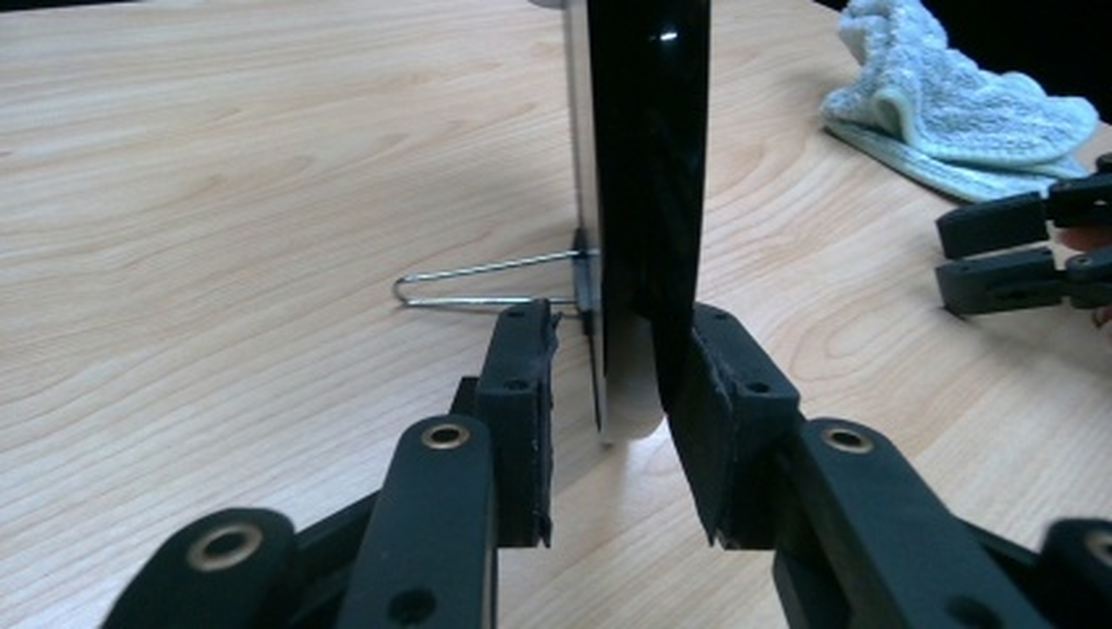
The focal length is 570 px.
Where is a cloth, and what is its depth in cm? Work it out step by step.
Pixel: (963, 124)
Opposite edges: (913, 178), (977, 69)
Span in the image = √((977 − 913)² + (178 − 69)²) = 126 px
Actual span ≈ 7.6 cm
Depth = focal length × actual span / span in the image = 570 × 7.6 / 126 = 34.4 cm
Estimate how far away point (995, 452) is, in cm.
20.1
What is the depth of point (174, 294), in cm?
21.2
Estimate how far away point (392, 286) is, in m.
0.23
